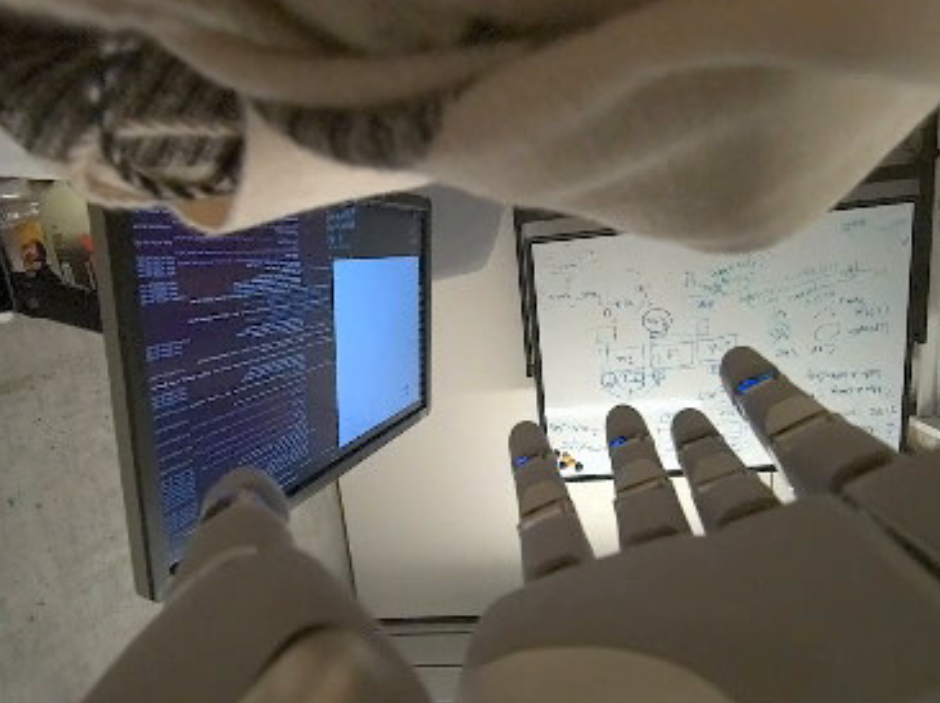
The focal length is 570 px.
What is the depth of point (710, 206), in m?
0.103
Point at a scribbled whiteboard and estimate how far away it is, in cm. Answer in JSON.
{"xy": [712, 311], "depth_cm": 183.0}
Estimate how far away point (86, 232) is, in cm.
103.3
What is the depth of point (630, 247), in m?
1.815
